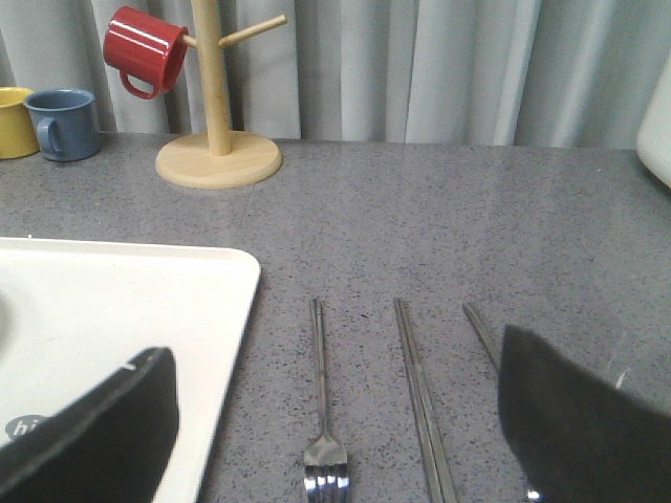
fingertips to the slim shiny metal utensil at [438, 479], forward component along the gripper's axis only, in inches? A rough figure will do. 5 in
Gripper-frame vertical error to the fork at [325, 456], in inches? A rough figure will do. 6 in down
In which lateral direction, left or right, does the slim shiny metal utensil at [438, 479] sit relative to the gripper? right
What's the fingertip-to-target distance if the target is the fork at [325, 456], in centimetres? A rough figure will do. 20 cm
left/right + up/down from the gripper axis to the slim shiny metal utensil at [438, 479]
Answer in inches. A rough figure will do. 2 in to the right, then 6 in down
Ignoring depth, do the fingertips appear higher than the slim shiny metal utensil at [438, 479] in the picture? yes
